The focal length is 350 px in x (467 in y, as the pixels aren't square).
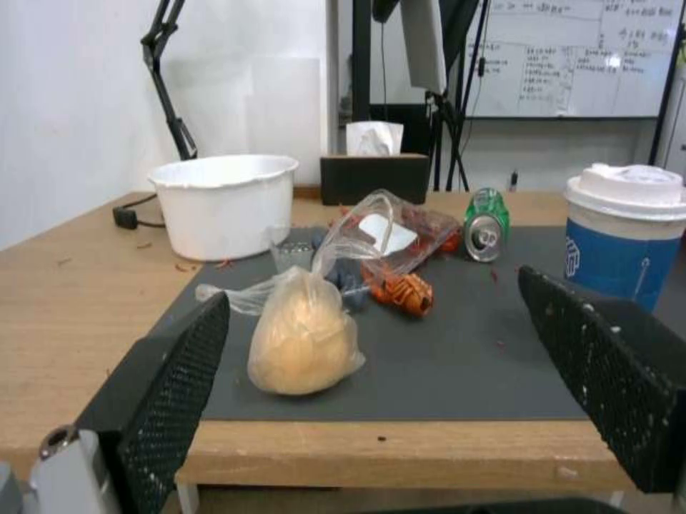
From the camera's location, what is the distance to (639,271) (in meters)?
0.271

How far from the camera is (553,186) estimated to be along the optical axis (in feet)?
9.221

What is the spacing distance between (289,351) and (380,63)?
2.543m

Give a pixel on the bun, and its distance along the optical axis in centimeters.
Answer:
(304, 343), 26.2 centimeters

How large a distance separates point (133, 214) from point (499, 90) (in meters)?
2.442

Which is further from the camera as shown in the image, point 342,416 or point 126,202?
point 126,202

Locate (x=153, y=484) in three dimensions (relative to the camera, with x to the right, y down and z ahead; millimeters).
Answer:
(-41, 36, 76)

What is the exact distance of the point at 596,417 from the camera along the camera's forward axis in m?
0.085

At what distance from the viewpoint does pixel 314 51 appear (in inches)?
30.66

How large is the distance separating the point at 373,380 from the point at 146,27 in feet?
2.658

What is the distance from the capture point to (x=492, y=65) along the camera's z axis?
2.350 meters

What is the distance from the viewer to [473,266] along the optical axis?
485mm

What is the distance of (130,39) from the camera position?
2.553 ft

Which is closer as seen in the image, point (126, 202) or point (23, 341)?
point (23, 341)

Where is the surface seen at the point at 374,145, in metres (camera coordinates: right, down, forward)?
(0.076, -0.192, 0.773)

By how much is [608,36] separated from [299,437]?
299.1cm

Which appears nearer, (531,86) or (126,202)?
(126,202)

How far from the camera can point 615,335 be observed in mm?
78
